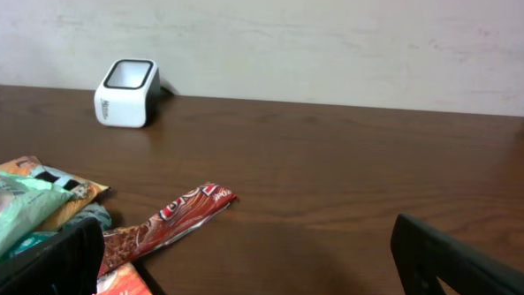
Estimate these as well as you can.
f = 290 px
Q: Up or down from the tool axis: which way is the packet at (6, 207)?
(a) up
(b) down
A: (b)
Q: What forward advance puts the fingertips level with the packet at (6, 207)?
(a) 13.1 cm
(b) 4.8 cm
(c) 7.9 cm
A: (a)
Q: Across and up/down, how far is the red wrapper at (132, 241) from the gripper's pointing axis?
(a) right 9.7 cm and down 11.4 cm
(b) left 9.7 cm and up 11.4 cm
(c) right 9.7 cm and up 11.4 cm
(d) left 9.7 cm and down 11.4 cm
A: (d)
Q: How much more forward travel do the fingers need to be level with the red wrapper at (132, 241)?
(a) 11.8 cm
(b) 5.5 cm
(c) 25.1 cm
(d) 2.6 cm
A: (a)
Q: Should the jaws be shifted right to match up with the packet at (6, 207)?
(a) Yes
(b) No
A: (b)
